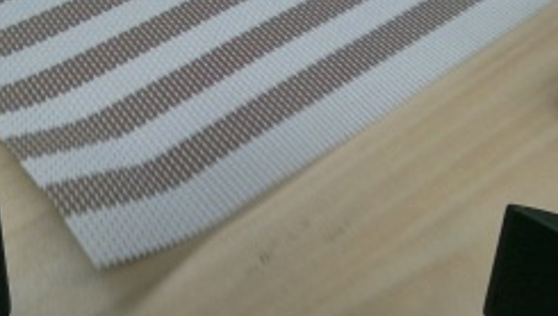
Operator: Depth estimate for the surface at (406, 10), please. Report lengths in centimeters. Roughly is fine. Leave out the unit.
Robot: 18
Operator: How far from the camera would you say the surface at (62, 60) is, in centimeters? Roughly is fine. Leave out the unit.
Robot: 15
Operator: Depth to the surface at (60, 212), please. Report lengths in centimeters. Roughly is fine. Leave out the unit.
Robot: 12
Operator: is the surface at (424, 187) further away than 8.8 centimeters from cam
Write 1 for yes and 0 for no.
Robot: 1
